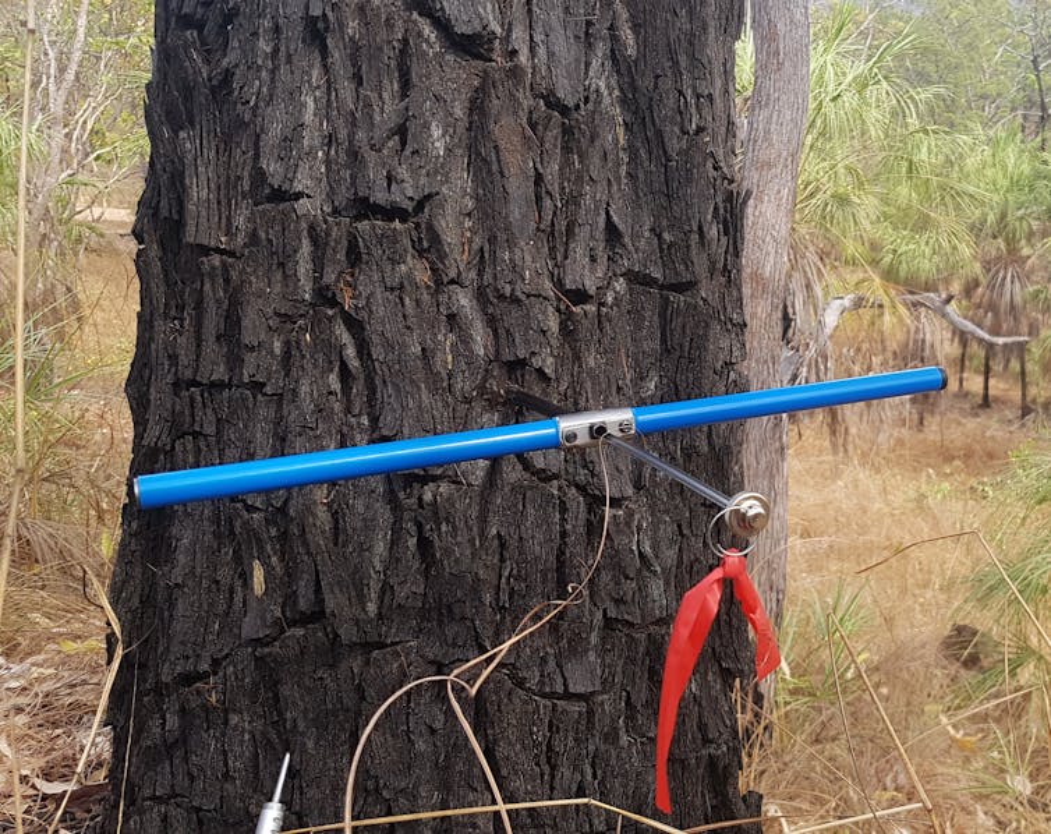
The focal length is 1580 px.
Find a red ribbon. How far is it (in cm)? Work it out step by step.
Position in the image: (693, 645)
Edge pixels: (657, 806), (743, 558)
Span in pixels = √((743 - 657)² + (806 - 558)²) = 262 px
Physical span ≈ 14.7 cm
Distance = focal length · physical span / span in pixels = 1580 · 14.7 / 262 = 88.6 cm
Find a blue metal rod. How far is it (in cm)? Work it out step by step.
Position in the image: (508, 441)
Edge pixels: (140, 491), (942, 374)
Span in pixels = √((942 - 140)² + (491 - 374)²) = 810 px
Physical span ≈ 42.9 cm
Distance = focal length · physical span / span in pixels = 1580 · 42.9 / 810 = 83.7 cm
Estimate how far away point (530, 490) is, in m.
0.912
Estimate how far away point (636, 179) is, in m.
0.914
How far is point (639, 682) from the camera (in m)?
0.945
